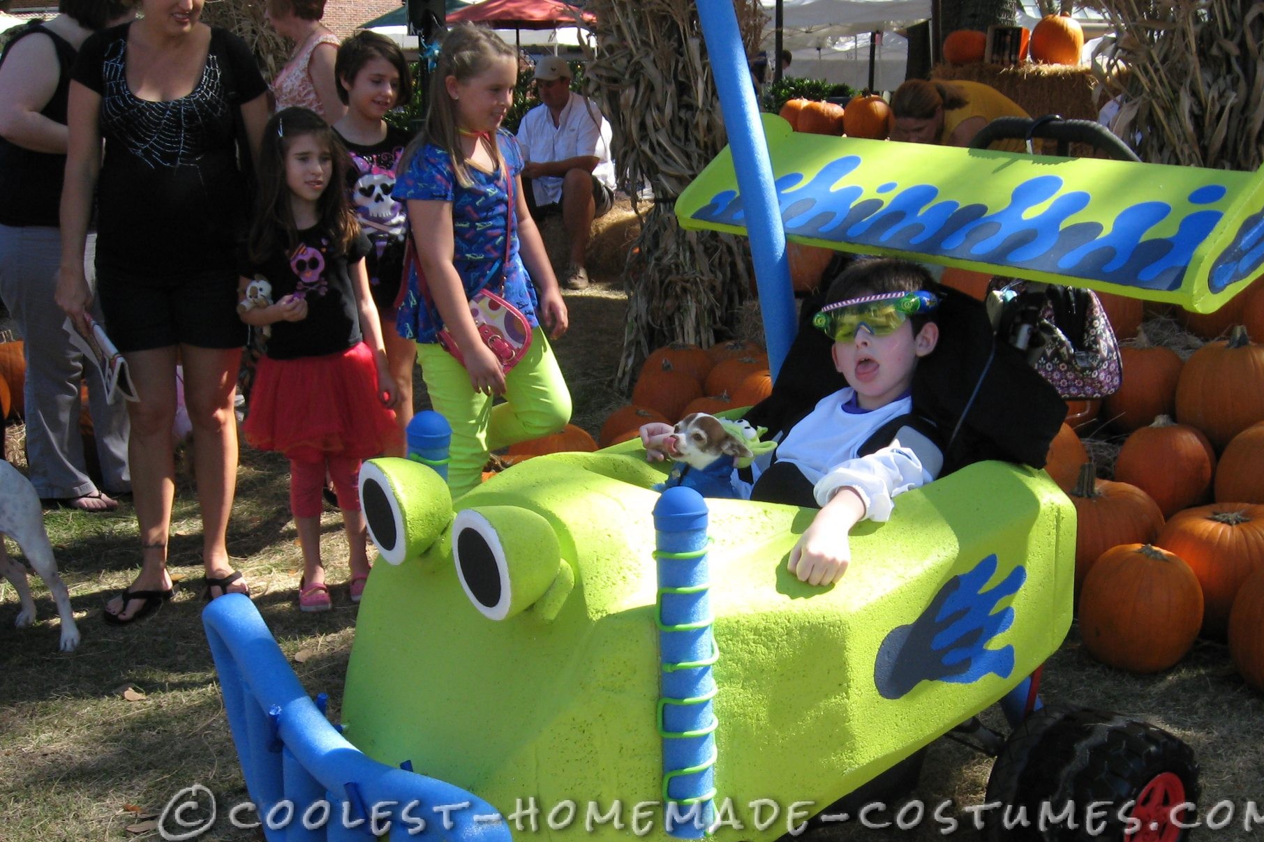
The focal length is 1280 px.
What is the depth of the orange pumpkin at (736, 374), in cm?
599.2
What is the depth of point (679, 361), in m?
6.484
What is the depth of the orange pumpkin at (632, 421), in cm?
567.6
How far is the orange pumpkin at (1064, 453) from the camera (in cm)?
497.3
